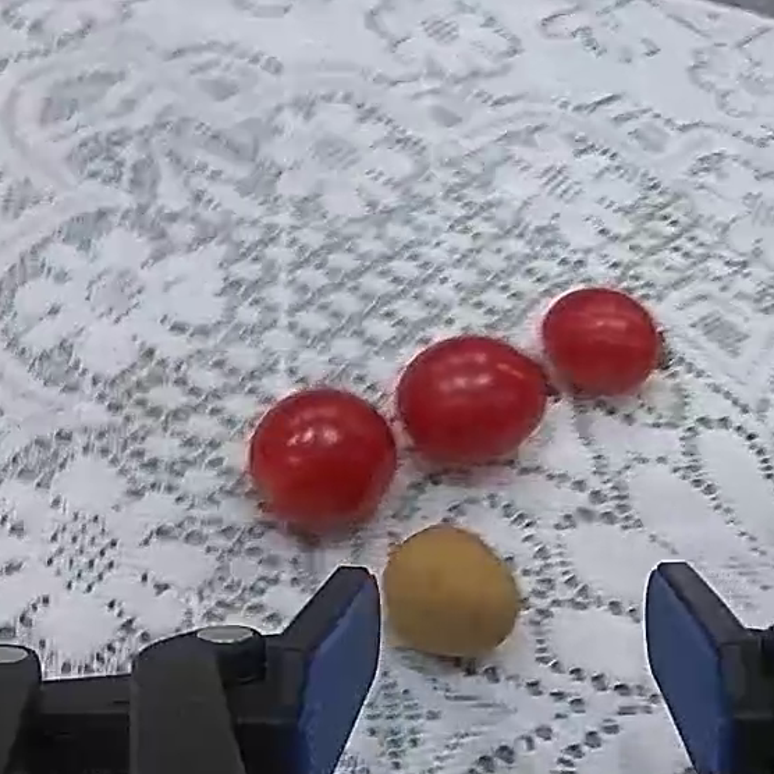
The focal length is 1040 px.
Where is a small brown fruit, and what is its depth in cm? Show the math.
Location: (453, 590)
Opposite edges: (381, 574), (521, 611)
Apparent size = √((521 − 381)² + (611 − 574)²) = 145 px
True size ≈ 2.9 cm
Depth = focal length × true size / apparent size = 1040 × 2.9 / 145 = 20.8 cm
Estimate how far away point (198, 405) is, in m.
0.24
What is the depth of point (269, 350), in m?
0.26
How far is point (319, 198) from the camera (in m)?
0.30
